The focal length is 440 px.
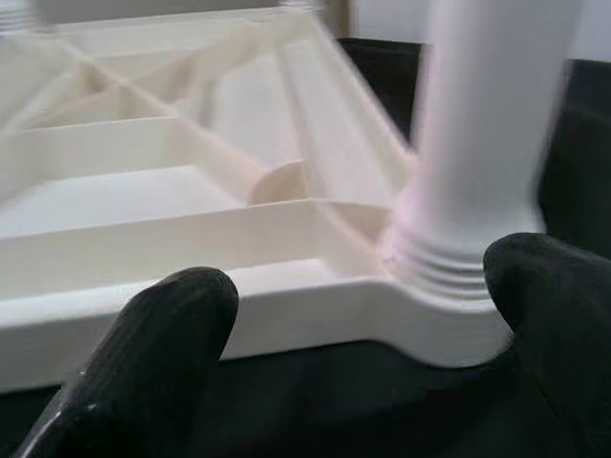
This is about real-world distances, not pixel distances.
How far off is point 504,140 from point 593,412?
71 millimetres

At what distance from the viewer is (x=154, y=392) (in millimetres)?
64

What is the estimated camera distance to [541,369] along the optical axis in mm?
78

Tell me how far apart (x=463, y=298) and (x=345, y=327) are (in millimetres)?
43

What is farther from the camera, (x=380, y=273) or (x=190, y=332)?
(x=380, y=273)

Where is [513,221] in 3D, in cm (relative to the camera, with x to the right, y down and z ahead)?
(6.2, -0.2, 12.9)

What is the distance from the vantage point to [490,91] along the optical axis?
0.355ft

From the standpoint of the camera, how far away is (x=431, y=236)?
13.8 centimetres

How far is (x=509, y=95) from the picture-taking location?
10.7 cm

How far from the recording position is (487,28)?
102 millimetres

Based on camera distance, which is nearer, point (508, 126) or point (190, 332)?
point (190, 332)

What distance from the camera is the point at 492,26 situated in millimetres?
102

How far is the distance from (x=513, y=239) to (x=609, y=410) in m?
0.040

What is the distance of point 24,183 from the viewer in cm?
23.7

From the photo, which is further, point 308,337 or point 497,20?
point 308,337

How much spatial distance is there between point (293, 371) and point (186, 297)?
0.088 m

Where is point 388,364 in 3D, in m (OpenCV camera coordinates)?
(0.030, 0.049, 0.157)

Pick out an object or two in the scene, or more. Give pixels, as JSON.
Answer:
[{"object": "leg socket", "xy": [442, 267]}]
